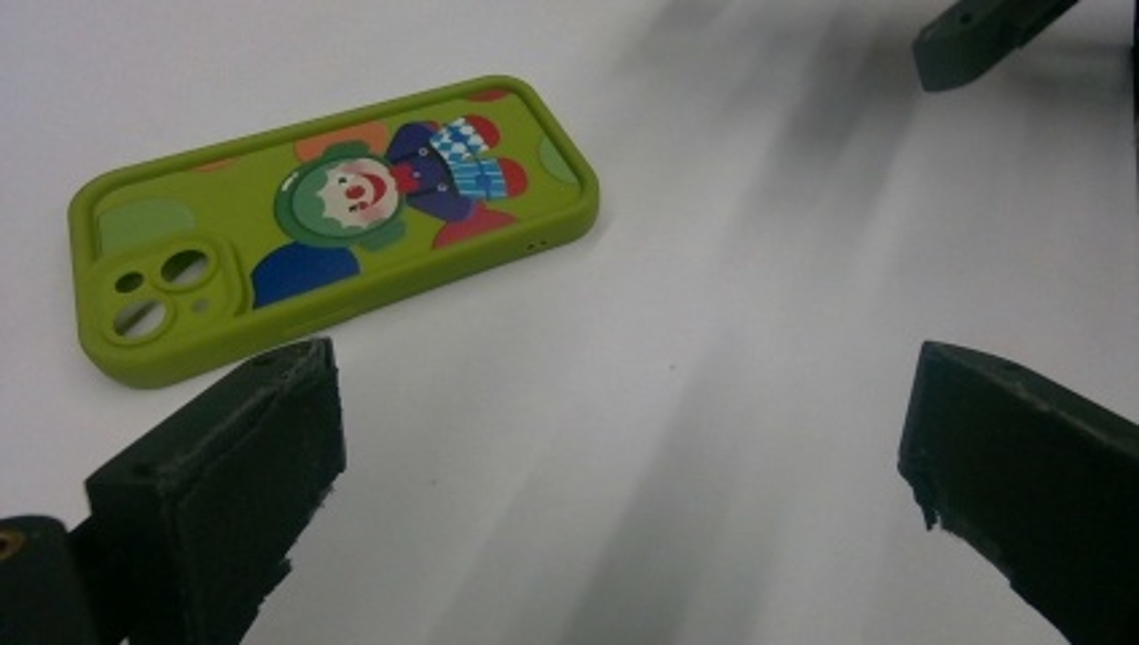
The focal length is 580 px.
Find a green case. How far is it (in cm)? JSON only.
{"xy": [251, 237], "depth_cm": 16.9}
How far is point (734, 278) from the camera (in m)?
0.19
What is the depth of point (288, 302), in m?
0.16
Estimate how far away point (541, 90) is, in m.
0.23
